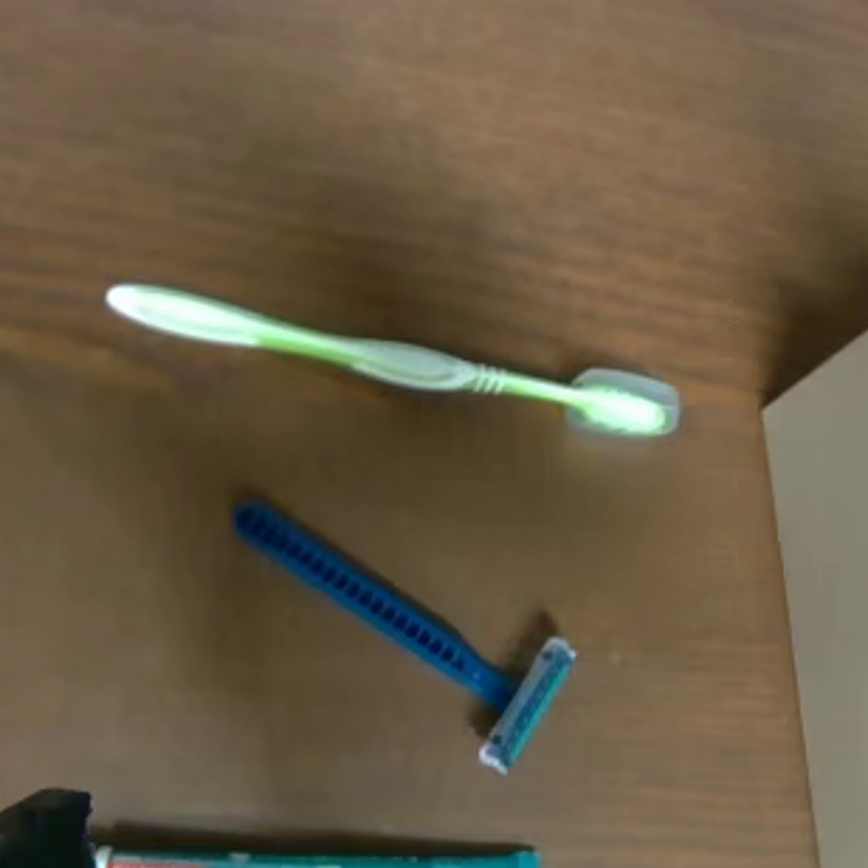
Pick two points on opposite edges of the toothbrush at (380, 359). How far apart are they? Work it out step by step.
Real span ≈ 18.8 cm
Opposite edges: (117, 311), (677, 413)
Span in pixels = √((677 − 117)² + (413 − 311)²) = 569 px
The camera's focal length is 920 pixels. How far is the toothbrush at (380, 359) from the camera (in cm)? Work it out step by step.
Distance = focal length × real span ÷ span in pixels = 920 × 18.8 ÷ 569 = 30.4 cm
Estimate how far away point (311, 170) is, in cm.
32.9
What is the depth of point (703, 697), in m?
0.309
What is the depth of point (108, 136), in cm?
31.5
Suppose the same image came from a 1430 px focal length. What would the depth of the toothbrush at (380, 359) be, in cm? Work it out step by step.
Distance = focal length × real span ÷ span in pixels = 1430 × 18.8 ÷ 569 = 47.2 cm
